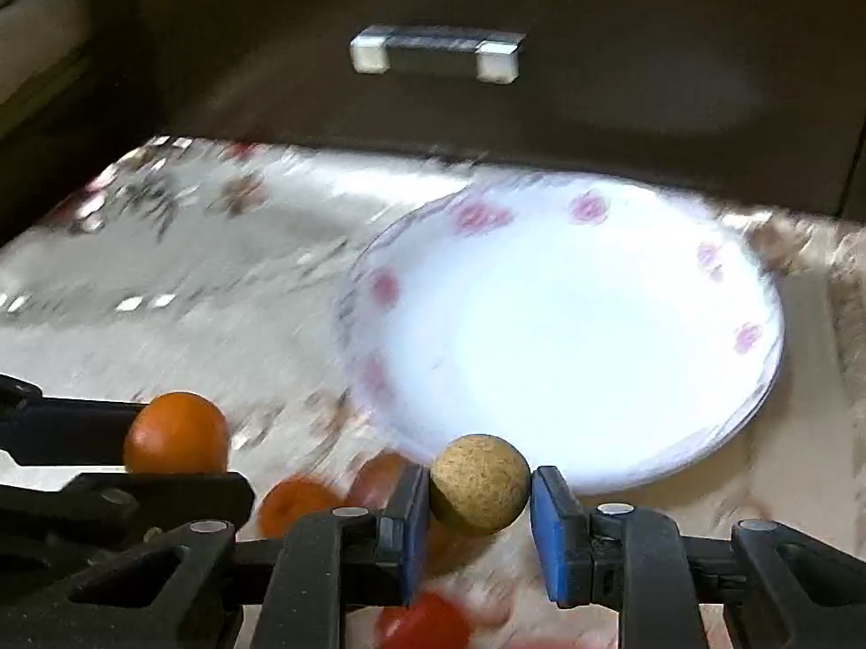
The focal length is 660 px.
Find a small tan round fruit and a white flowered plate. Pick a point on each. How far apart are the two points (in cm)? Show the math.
Small tan round fruit: at (479, 492), depth ≈ 13.5 cm
White flowered plate: at (587, 320), depth ≈ 29.5 cm
Offset in the image plane ≈ 6.0 cm
Depth offset = 29.5 - 13.5 = 16.0 cm
Straight-line distance = √(offset in the image plane² + depth offset²) = √(6.0² + 16.0²) = 17.1 cm
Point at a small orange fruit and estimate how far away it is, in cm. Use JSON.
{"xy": [179, 432], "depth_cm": 15.8}
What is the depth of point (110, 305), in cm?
32.6
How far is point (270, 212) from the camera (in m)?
0.38
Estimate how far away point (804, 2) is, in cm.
25.6
